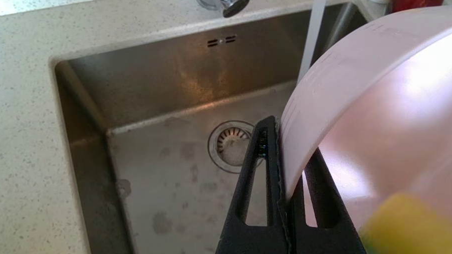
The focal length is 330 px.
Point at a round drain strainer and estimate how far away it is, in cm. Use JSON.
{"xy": [230, 136], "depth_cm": 61.5}
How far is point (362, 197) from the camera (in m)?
0.18
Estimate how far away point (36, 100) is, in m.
0.40
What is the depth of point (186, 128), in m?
0.61
